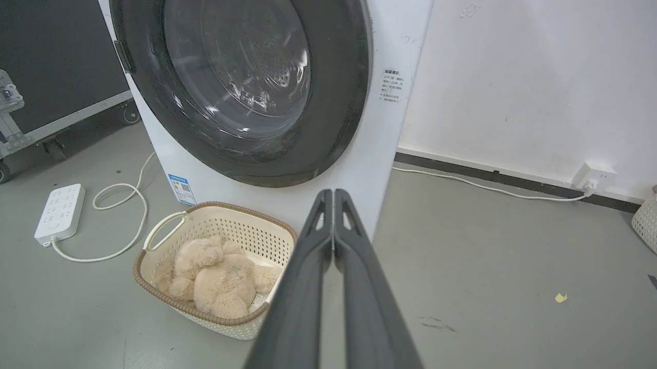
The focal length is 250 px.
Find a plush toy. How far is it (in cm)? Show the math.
Position in the image: (219, 280)
Endpoints: (175, 256), (254, 294)
Span in pixels = sqrt((254 - 175)^2 + (294 - 256)^2) = 88 px
Real span: about 19.4 cm
Depth = focal length * real span / span in pixels = 250 * 19.4 / 88 = 55.1 cm
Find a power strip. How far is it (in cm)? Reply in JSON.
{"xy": [60, 217], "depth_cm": 72.3}
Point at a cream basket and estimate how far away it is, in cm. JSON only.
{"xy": [265, 237], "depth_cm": 61.9}
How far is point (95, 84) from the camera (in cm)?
100.3
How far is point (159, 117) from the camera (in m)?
0.538
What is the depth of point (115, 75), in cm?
106.5
